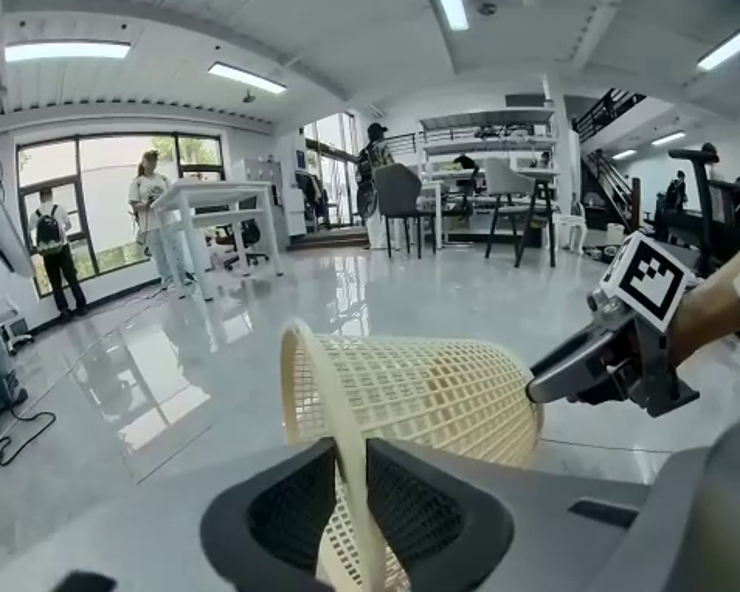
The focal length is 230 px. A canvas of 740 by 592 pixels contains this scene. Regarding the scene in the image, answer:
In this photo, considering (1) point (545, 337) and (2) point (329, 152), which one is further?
(2) point (329, 152)

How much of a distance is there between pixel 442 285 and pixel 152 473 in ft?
4.336

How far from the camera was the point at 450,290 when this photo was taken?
1.154 metres

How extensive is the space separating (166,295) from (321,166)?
5.764 metres

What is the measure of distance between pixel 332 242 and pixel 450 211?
2.203 m

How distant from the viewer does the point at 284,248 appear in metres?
4.695

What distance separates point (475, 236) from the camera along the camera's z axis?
3382 millimetres

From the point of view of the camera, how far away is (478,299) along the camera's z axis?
99.7 centimetres

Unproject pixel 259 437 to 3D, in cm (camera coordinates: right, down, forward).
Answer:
(-20.0, 25.8, 35.2)

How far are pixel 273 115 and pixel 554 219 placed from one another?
525.5cm

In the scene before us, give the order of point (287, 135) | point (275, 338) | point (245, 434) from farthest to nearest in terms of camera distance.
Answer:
point (287, 135) > point (275, 338) > point (245, 434)

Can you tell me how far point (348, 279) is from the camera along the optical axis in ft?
5.125

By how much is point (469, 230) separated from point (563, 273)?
6.611ft

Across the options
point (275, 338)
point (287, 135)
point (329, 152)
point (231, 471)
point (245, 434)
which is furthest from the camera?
point (329, 152)

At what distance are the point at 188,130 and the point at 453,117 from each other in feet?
14.451

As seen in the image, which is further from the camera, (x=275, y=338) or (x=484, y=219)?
(x=484, y=219)

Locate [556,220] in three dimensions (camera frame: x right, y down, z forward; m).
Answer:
(2.100, -0.893, 2.287)

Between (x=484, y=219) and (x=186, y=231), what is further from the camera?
(x=484, y=219)

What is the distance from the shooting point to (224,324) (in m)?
0.935

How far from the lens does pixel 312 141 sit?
5.891 meters

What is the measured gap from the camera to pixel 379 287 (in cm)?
130.6

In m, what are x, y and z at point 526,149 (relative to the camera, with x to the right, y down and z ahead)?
(2.251, -2.139, 2.836)

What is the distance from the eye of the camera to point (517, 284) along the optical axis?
3.963 feet
